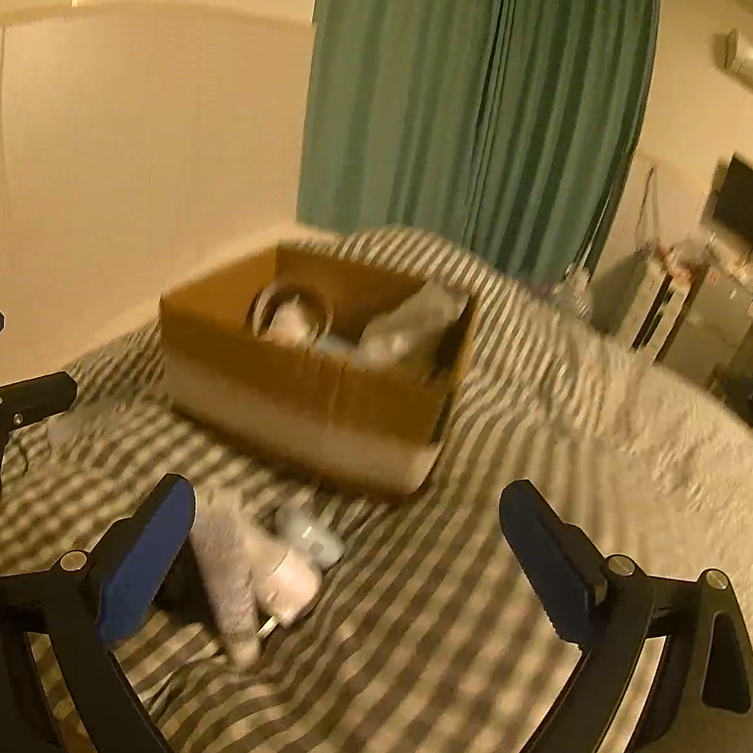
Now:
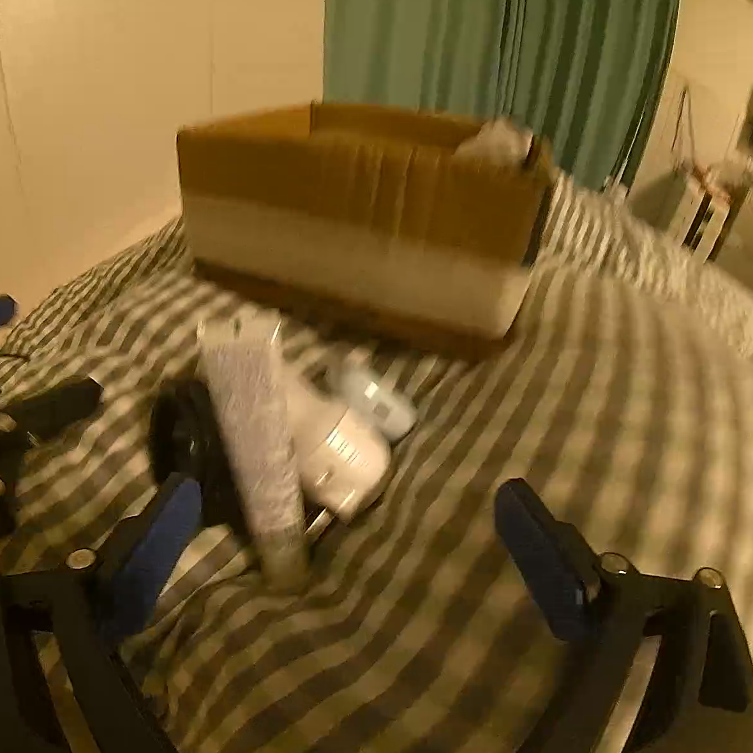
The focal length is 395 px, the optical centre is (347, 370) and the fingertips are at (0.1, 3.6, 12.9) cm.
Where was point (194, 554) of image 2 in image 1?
[178, 642]
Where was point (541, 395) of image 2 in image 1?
[431, 548]
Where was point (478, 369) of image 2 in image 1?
[396, 513]
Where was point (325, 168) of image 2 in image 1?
[276, 363]
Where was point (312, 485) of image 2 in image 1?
[263, 601]
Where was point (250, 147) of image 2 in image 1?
[217, 332]
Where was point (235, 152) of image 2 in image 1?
[207, 333]
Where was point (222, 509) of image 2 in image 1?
[197, 613]
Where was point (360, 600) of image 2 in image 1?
[294, 679]
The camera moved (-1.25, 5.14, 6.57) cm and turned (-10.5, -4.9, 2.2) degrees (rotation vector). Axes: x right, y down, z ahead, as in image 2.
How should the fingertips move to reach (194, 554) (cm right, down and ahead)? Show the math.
Match in image 1: (178, 642)
Lens distortion: too large to triangulate
Depth: about 15.4 cm
Right of the camera: about -6.9 cm
Down from the camera: about 8.3 cm
Offset = (right, down, depth) - fingertips = (-6.9, 8.3, 15.4) - (0.1, 3.6, 12.9) = (-7.0, 4.7, 2.5) cm
Is that point where the fingertips would close? no
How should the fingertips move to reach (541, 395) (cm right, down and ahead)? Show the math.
Match in image 1: (431, 548)
Lens distortion: too large to triangulate
Depth: about 15.2 cm
Right of the camera: about 8.2 cm
Down from the camera: about 1.1 cm
Offset = (right, down, depth) - fingertips = (8.2, 1.1, 15.2) - (0.1, 3.6, 12.9) = (8.1, -2.5, 2.3) cm
Is that point where the fingertips would close? no
